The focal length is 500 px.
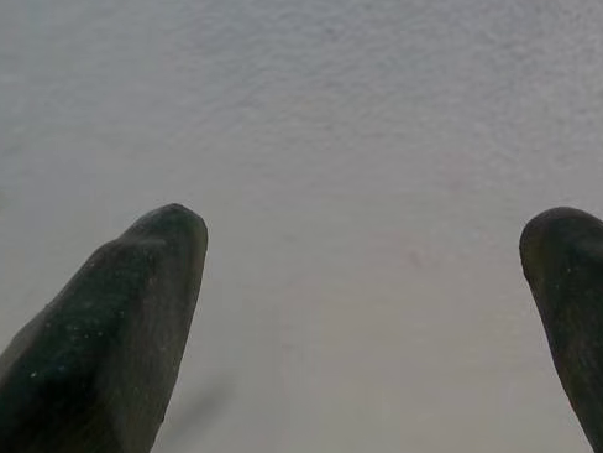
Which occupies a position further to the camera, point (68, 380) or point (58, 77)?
point (58, 77)

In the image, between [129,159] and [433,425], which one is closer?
[129,159]

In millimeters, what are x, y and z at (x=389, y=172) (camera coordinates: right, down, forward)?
(32, -19, 178)

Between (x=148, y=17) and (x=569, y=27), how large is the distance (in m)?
0.125

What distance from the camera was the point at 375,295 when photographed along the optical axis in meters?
0.219

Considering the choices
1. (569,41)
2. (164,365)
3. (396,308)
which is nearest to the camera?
(164,365)

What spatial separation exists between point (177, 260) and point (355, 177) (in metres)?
0.107

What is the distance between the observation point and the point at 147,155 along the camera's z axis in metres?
0.188

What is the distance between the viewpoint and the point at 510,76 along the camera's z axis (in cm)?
14.8

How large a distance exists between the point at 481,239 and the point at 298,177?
74 mm

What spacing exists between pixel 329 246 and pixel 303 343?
6.6 cm

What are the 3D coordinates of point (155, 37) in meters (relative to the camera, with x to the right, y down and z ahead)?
(-0.046, -0.059, 0.157)

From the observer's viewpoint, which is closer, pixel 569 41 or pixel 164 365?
pixel 164 365

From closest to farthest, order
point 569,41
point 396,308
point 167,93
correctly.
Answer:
point 569,41, point 167,93, point 396,308

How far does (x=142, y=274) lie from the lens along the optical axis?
73 mm

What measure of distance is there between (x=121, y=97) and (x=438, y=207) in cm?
11.9

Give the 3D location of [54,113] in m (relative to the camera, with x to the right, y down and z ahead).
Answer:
(-0.088, -0.041, 0.181)

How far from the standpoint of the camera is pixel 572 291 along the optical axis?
0.082 m

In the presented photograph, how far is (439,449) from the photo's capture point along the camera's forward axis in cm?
29.8

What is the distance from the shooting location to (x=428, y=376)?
251mm

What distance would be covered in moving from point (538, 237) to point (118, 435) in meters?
0.080

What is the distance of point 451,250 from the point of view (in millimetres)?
196

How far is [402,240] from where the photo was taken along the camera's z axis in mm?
197
